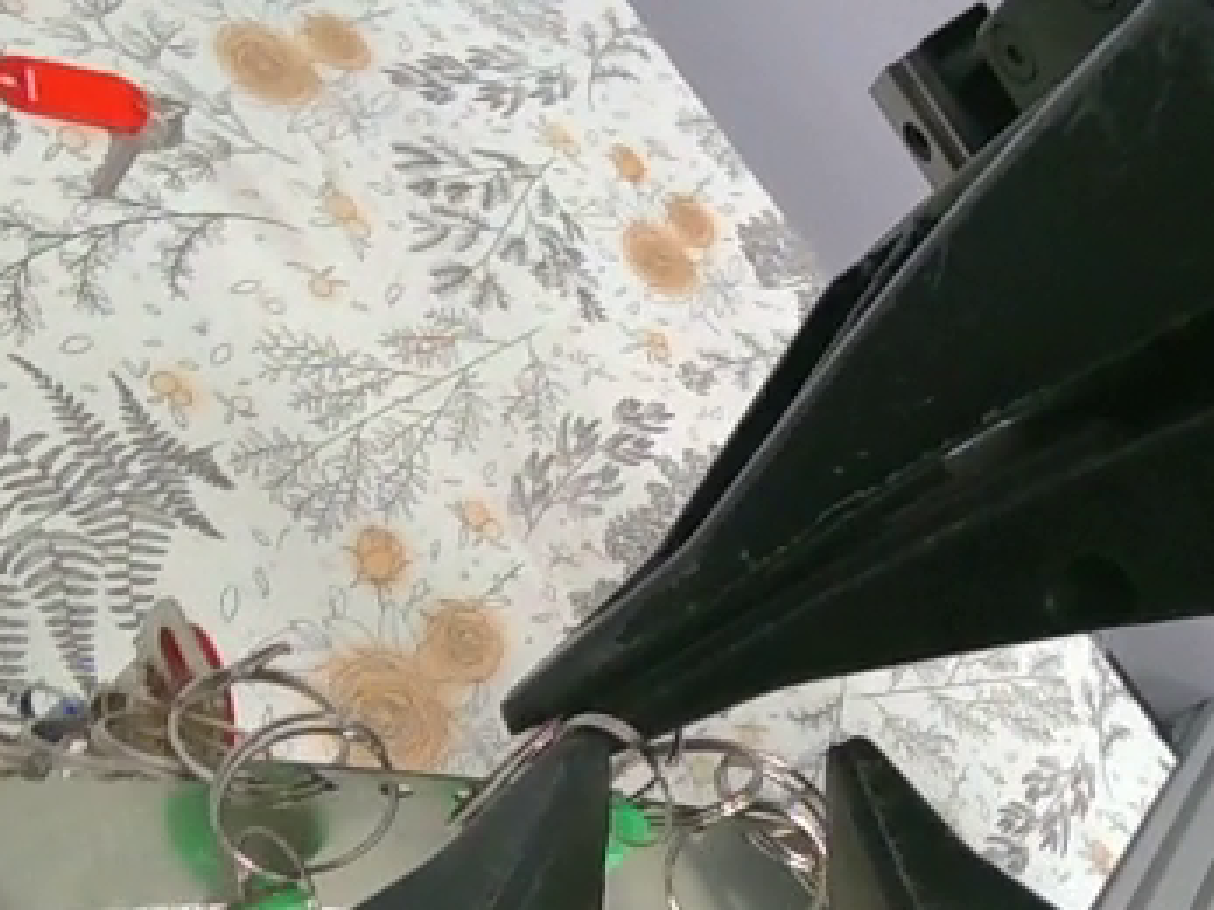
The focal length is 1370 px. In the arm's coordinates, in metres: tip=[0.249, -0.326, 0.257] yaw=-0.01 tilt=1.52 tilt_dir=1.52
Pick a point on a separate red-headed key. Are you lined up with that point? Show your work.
Separate red-headed key: pixel (29, 85)
Where the gripper would land if it went straight down: (707, 761)
Gap right in the picture: about -0.098 m
Gap up in the picture: about 0.318 m
Picture right, in the arm's axes = (cos(yaw), sin(yaw)) = (cos(-0.01), sin(-0.01)) = (1.000, -0.010)
Picture up, in the arm's axes = (-sin(yaw), cos(yaw)) = (0.010, 1.000)
Move = gap right * picture right + gap up * picture up = -0.098 * (1.000, -0.010) + 0.318 * (0.010, 1.000) = (-0.095, 0.319) m
New position = tip + move = (0.249, -0.326) + (-0.095, 0.319) = (0.154, -0.007) m
Length of the move = sqrt((-0.095)^2 + 0.319^2) = 0.333 m
Lined up (within 0.02 m)? 0.333 >= 0.02, so no
